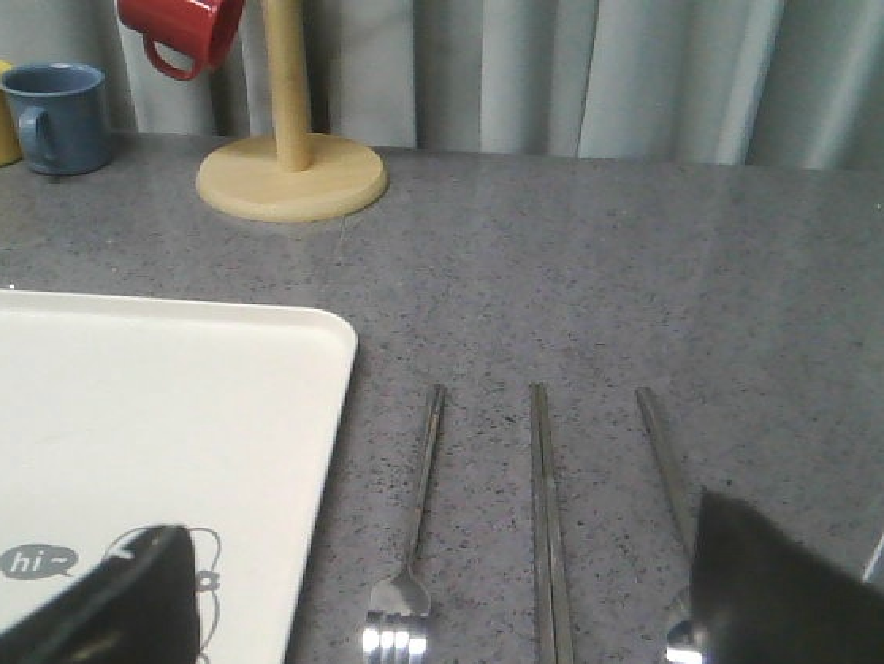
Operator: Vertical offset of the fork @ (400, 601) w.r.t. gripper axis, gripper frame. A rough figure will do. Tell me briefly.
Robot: A correction of 13 centimetres down.
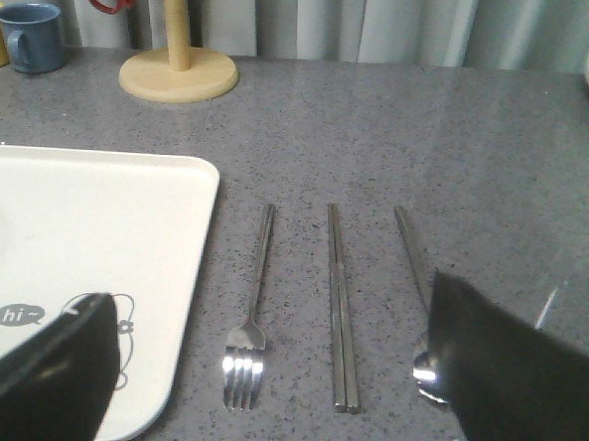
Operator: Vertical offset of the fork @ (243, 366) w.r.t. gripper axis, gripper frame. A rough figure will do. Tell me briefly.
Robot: A correction of 14 centimetres down.
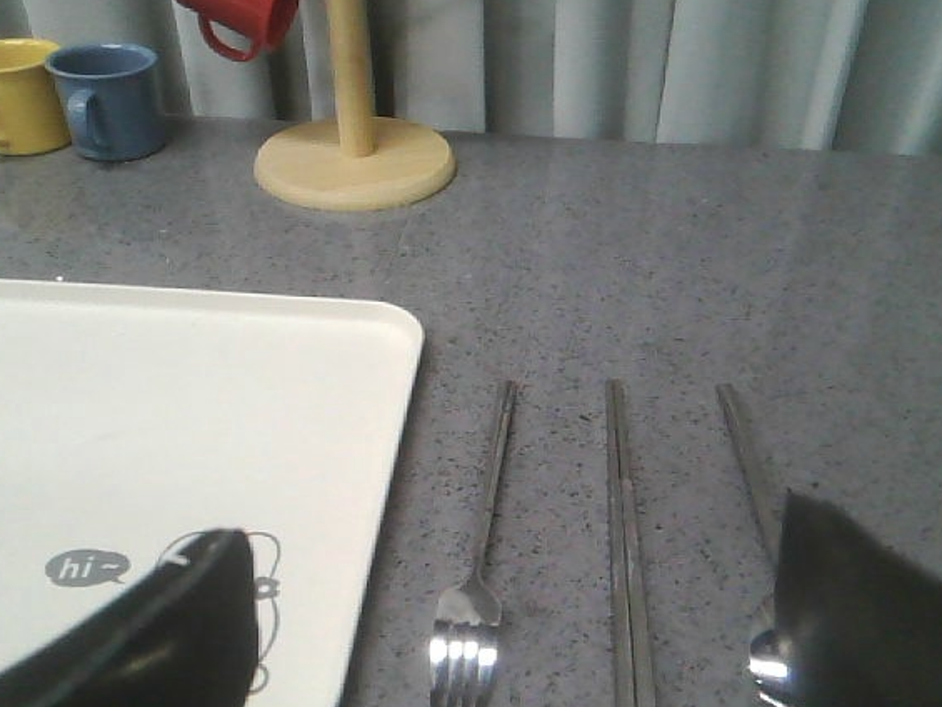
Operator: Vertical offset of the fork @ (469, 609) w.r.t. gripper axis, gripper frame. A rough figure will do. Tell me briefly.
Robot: A correction of 13 centimetres down.
